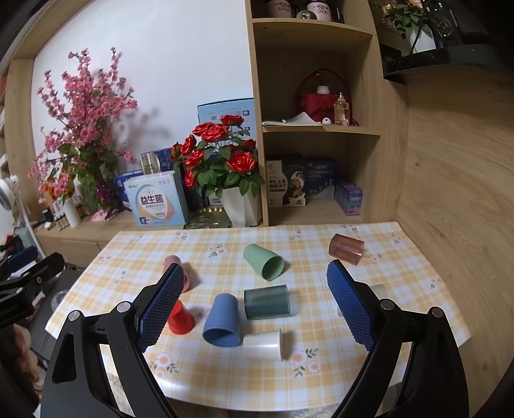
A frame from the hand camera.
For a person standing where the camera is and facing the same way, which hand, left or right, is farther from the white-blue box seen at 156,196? Right.
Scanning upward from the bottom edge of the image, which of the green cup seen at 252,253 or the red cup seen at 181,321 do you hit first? The red cup.
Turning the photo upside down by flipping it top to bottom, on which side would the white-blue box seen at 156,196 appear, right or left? Left.
